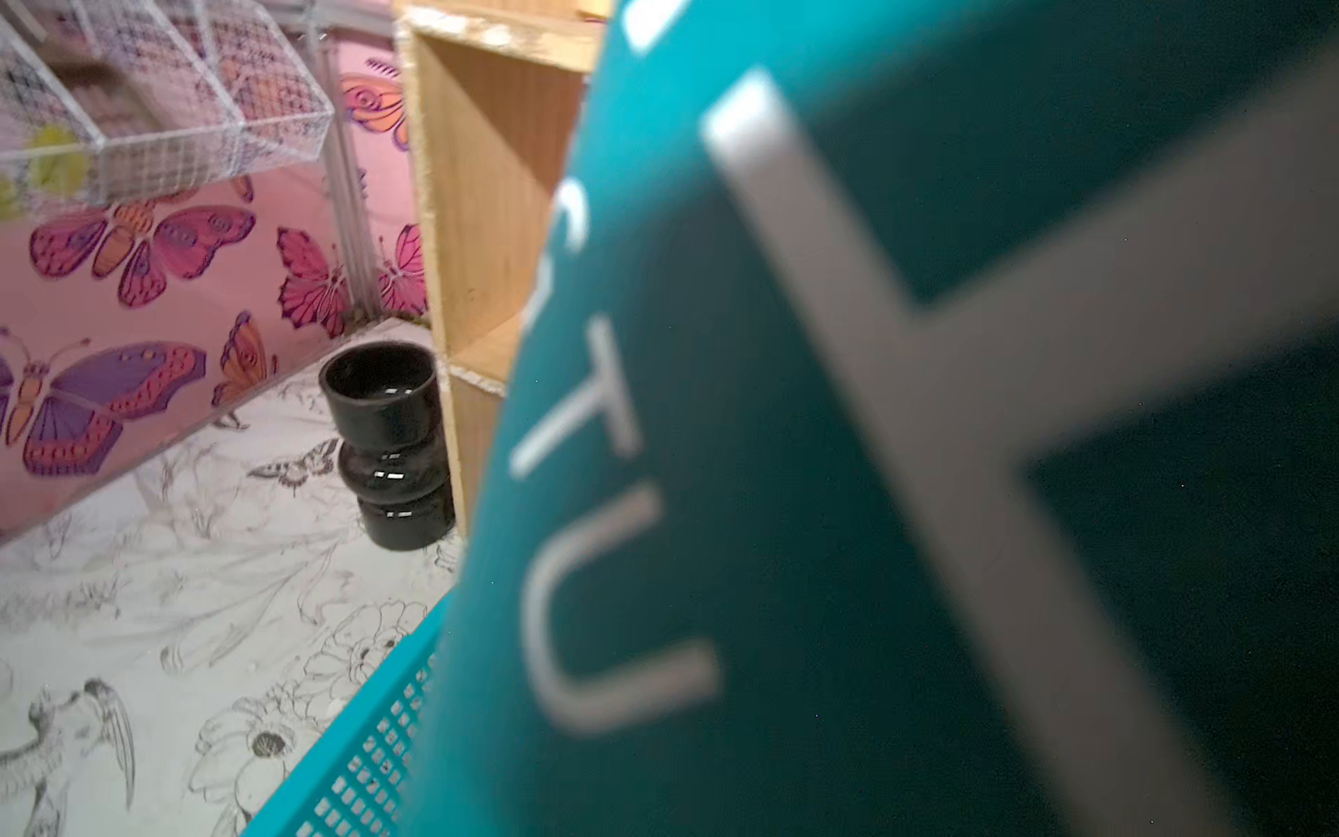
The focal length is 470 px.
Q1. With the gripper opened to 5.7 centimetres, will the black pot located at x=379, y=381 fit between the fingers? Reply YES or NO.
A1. NO

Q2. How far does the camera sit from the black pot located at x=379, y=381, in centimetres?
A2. The black pot located at x=379, y=381 lies at roughly 43.8 centimetres from the camera.

